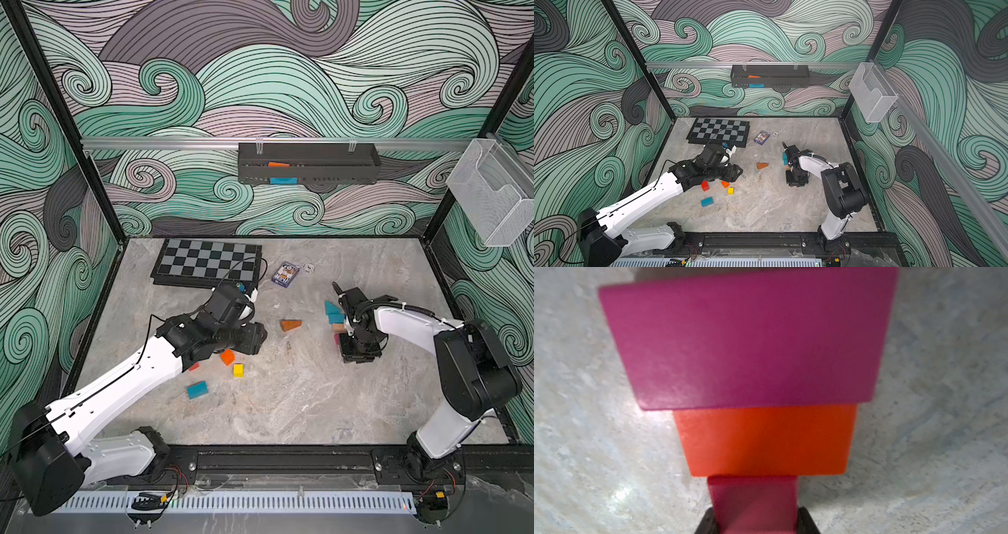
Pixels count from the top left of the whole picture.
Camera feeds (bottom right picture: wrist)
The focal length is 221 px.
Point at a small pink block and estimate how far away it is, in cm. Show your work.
Pixel: (753, 509)
Endpoints: (713, 508), (798, 508)
Span in the image = 798 - 713 = 85 px
True span ≈ 3.1 cm
Depth = focal length × true span / span in the image = 221 × 3.1 / 85 = 8.1 cm
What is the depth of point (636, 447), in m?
0.09
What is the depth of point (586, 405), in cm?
7.7
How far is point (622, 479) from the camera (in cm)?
9.3
